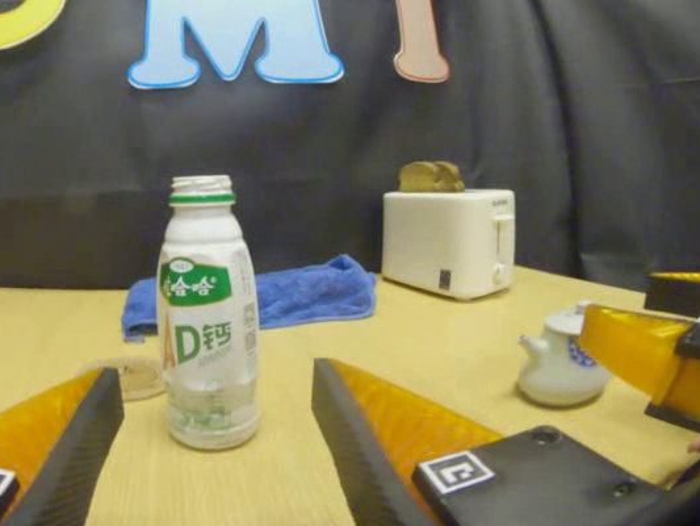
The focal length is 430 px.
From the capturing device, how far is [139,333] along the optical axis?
470 millimetres

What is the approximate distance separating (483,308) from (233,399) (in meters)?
0.433

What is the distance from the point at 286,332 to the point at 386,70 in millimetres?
585

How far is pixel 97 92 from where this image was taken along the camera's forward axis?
0.540 m

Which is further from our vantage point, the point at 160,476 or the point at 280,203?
the point at 280,203

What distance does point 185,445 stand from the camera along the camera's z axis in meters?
0.270

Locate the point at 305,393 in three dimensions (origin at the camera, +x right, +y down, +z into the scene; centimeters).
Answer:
(-3.2, 13.5, 36.9)

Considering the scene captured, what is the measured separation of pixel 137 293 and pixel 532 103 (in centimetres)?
96.8

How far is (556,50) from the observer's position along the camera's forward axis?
85.1 centimetres

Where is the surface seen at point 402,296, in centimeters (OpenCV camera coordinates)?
(8.6, 6.2, 68.2)

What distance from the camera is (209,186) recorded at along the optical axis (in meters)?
0.233

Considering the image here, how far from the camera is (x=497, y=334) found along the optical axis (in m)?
0.495

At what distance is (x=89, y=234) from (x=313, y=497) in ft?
1.957

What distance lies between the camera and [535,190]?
0.942 metres

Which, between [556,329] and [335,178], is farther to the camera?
[335,178]

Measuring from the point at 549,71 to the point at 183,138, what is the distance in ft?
2.955

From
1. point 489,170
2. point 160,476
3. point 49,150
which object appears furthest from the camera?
point 489,170

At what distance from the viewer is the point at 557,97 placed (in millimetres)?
902

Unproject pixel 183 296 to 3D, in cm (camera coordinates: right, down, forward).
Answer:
(-9.3, 2.4, 23.0)

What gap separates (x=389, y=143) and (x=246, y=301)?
2.045ft

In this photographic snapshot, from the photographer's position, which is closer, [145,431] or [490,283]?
[145,431]

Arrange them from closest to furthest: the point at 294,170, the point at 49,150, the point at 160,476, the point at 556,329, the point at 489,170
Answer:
the point at 160,476
the point at 556,329
the point at 49,150
the point at 294,170
the point at 489,170

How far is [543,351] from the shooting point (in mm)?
308
